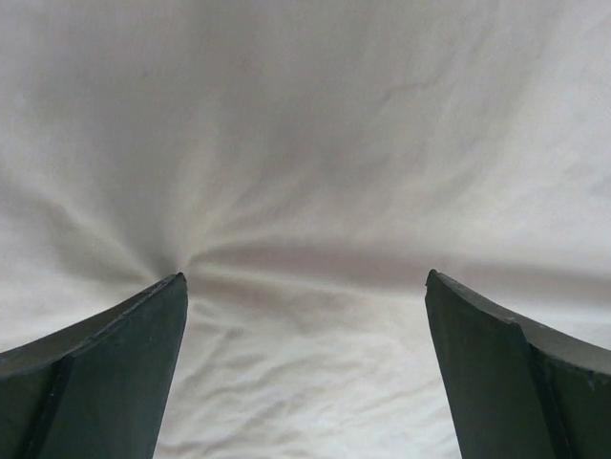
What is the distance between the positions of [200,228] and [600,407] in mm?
124

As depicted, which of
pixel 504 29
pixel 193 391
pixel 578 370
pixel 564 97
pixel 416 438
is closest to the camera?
pixel 578 370

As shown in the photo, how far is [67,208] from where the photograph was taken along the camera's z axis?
0.436 feet

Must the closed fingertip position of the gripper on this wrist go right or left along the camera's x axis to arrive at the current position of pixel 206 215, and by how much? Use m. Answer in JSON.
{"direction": "left", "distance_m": 0.035}

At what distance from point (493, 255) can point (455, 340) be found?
97mm

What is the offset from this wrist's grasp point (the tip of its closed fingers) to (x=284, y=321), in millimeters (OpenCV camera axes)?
(-10, 22, 36)

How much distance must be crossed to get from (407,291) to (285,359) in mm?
66

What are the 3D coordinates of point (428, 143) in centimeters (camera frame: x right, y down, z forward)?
(4.6, -3.2, 15.6)

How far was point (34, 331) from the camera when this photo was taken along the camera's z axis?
0.153 meters

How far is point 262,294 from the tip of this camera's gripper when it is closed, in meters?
0.031

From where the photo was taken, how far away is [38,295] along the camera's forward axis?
0.480ft

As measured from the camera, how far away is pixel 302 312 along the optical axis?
0.185m

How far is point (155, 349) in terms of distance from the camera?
4.60 inches

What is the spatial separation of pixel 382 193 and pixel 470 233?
0.176 ft

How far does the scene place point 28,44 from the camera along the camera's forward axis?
108 mm

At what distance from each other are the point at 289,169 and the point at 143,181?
0.159ft

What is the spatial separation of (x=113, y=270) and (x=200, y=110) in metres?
0.066

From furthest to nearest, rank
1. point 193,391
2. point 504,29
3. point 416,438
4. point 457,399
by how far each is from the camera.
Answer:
1. point 416,438
2. point 193,391
3. point 504,29
4. point 457,399

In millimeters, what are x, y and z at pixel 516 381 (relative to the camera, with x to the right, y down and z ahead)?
(43, 31, 84)

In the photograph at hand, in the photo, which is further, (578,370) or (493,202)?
(493,202)

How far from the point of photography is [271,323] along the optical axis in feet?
0.602

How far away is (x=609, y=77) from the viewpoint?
16.2cm

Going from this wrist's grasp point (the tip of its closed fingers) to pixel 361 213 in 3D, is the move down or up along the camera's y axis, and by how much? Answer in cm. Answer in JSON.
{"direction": "up", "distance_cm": 2.5}

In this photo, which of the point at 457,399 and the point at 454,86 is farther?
the point at 454,86

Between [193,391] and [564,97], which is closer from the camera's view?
[564,97]

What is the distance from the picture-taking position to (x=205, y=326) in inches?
6.86

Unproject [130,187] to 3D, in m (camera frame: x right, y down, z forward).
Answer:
(-0.057, -0.013, 0.135)
